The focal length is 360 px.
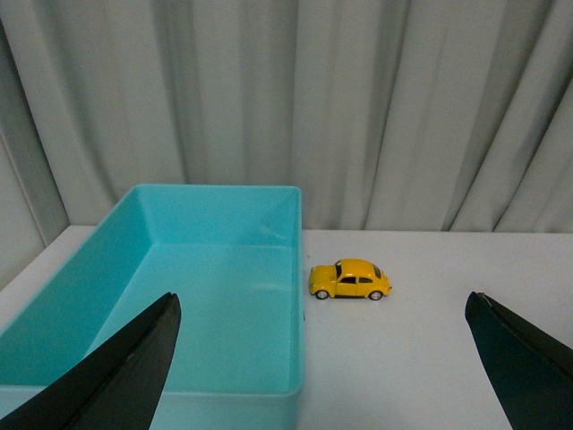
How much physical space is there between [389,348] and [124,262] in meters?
0.35

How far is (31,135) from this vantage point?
0.52 meters

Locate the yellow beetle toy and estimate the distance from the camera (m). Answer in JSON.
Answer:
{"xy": [351, 280], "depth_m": 0.452}

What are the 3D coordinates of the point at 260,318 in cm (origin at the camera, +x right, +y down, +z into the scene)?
(-3.2, 11.9, 43.2)

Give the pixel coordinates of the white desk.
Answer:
(448, 358)

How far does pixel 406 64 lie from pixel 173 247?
419 millimetres

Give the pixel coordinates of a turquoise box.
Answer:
[216, 210]

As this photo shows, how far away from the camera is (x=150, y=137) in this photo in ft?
1.67

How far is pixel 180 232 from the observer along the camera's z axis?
54.9 centimetres

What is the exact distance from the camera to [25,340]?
12.01 inches

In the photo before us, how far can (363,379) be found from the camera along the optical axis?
1.207 ft

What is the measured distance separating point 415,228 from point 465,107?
8.44 inches

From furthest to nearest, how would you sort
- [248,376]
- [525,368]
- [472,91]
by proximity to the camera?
[472,91], [248,376], [525,368]

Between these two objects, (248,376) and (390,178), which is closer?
(248,376)

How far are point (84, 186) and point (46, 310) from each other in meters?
0.29

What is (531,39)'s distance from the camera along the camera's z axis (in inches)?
17.62

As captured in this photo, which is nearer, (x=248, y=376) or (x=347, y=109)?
(x=248, y=376)

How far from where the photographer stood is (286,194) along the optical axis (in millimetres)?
511

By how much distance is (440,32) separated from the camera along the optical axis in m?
0.43

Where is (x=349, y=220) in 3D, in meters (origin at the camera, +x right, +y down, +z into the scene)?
(0.106, 0.001, 0.600)
